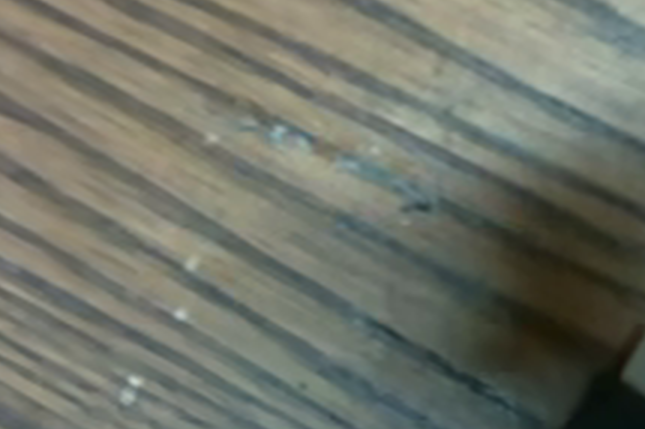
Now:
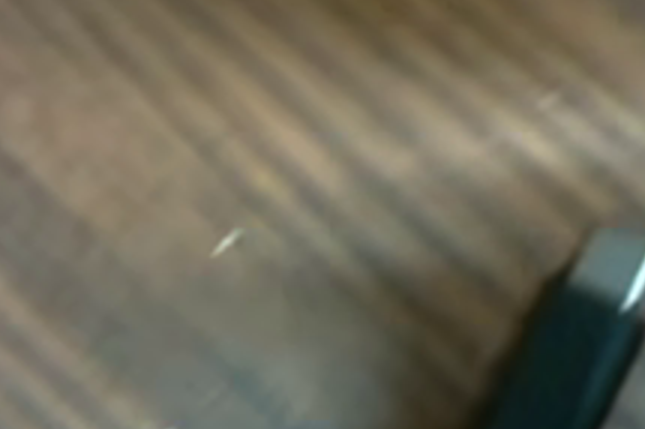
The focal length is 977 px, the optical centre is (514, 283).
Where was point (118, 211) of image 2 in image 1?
out of view
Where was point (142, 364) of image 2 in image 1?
out of view
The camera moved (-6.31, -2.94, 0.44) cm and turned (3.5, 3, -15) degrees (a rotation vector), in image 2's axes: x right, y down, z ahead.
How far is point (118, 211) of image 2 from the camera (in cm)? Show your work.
In image 1: out of view, so can't triangulate
Depth ≈ 10.6 cm
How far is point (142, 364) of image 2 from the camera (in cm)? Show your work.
In image 1: out of view, so can't triangulate
Depth ≈ 10.4 cm
